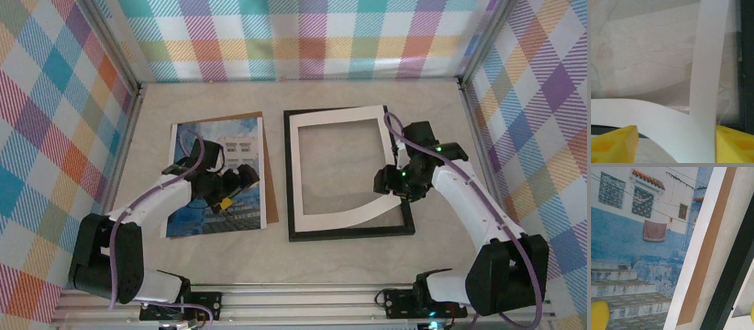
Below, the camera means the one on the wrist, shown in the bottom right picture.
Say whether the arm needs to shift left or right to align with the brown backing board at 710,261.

right

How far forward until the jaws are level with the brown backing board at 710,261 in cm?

9.6 centimeters

